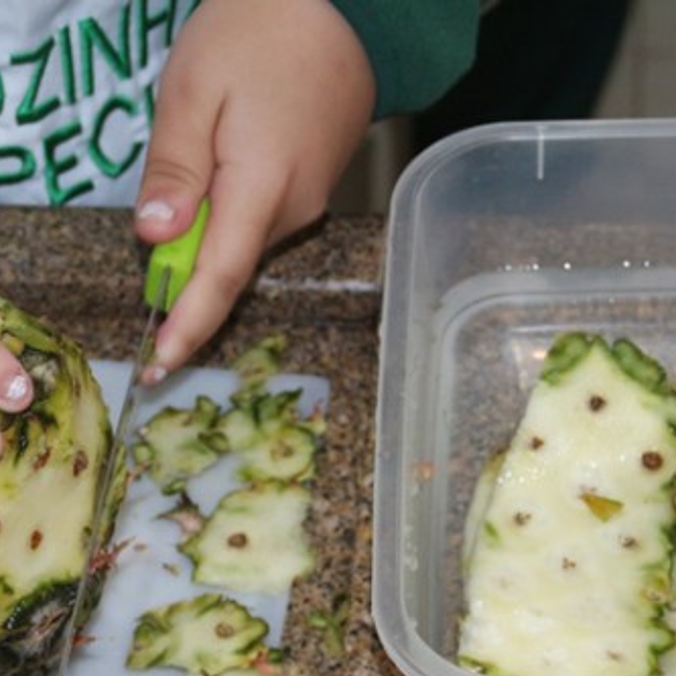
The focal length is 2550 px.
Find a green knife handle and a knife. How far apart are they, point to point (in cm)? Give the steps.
Green knife handle: pixel (175, 262), depth ~ 72.4 cm
Knife: pixel (102, 512), depth ~ 68.4 cm
Offset across the image ~ 7.3 cm
Depth offset = 72.4 - 68.4 = 4.0 cm
Total distance = sqrt(offset across the image**2 + depth offset**2) = sqrt(7.3**2 + 4.0**2) = 8.3 cm
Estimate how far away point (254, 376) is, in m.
0.766
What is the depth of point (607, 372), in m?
0.718
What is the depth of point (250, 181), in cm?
73.8
